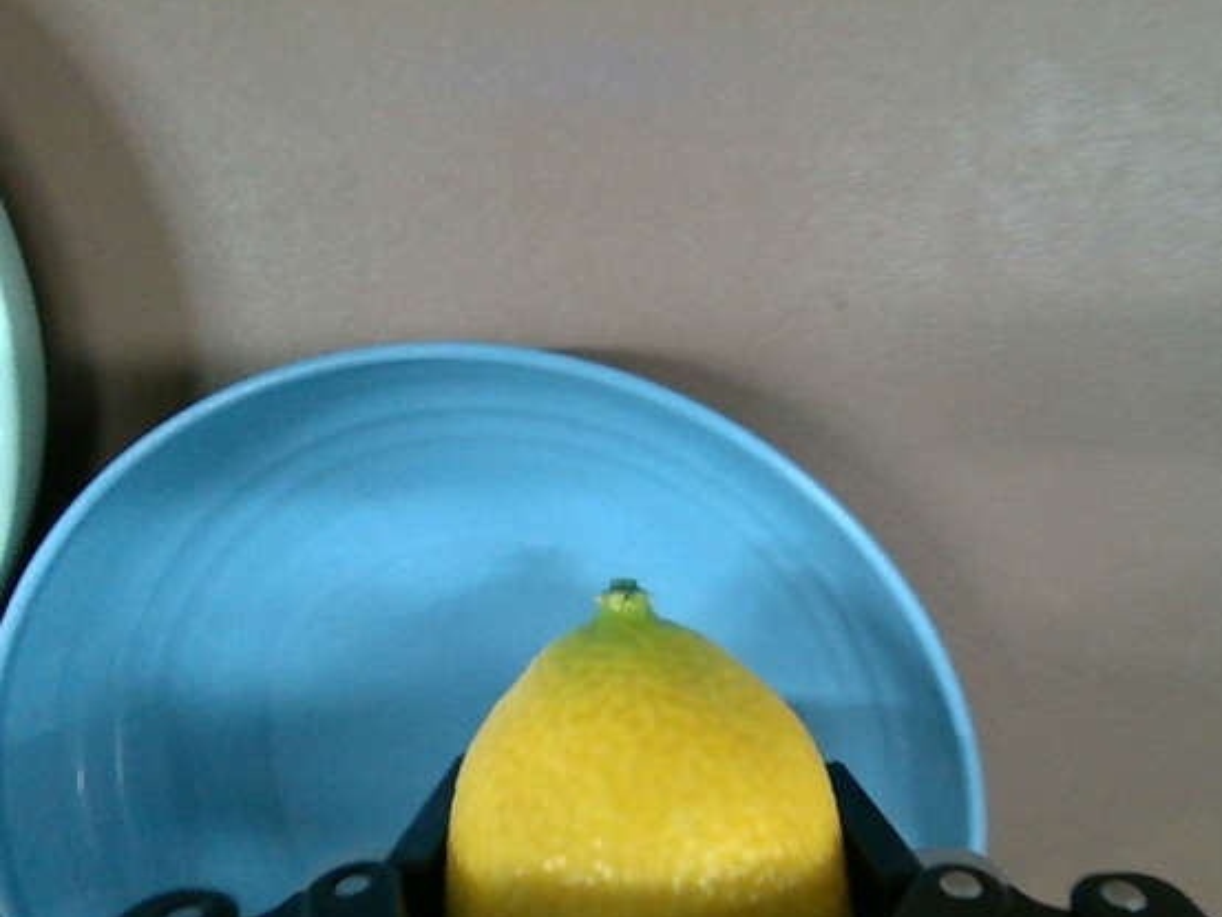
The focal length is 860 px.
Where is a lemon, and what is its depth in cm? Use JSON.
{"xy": [646, 847], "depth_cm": 10.4}
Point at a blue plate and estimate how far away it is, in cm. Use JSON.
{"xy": [281, 613], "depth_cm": 17.7}
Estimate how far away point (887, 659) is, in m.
0.165
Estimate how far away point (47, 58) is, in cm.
16.6
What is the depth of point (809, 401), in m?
0.175
